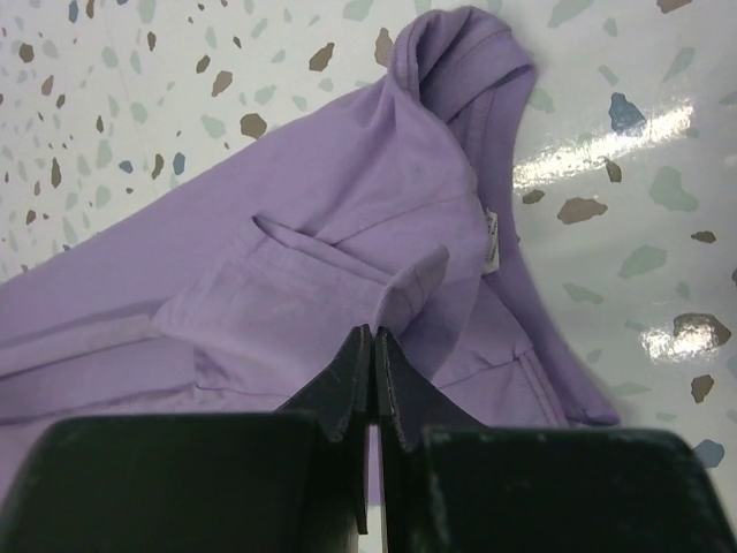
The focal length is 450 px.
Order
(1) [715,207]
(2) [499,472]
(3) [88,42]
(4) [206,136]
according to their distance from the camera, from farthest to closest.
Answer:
(3) [88,42], (4) [206,136], (1) [715,207], (2) [499,472]

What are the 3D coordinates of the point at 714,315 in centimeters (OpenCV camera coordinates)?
(14.6, 1.4, 19.4)

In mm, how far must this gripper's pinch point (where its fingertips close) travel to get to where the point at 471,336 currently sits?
96

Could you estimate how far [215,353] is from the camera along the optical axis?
32.3cm

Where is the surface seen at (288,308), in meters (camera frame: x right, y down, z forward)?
(-0.056, 0.015, 0.285)

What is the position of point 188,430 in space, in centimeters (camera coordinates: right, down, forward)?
(-1.4, 1.1, 3.3)

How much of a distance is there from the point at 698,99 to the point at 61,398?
0.515m

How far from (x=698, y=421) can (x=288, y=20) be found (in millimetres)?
300

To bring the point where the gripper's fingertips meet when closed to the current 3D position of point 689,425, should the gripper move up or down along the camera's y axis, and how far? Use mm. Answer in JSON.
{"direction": "down", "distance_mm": 47}

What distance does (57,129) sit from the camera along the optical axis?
373mm

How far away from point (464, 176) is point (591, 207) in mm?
61

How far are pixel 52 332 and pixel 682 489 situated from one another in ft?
1.554

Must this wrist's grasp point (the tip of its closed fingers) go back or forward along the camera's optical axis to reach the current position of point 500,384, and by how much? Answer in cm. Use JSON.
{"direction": "forward", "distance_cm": 7.9}

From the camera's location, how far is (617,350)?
21.2 centimetres

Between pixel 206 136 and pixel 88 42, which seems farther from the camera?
pixel 88 42

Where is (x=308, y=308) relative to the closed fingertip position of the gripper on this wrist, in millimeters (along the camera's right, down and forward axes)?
(-42, -3, 131)

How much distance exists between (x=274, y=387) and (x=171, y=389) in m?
0.102

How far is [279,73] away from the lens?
0.892 feet

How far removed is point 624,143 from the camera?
20.0 cm

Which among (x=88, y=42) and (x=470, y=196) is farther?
(x=88, y=42)

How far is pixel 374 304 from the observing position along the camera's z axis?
0.858ft

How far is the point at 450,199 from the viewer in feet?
0.754

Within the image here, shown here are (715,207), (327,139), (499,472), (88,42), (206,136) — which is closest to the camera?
(499,472)

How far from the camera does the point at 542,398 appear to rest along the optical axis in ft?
0.704

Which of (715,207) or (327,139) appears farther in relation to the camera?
(327,139)

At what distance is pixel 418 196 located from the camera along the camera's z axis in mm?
237

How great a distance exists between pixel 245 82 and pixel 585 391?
265 millimetres
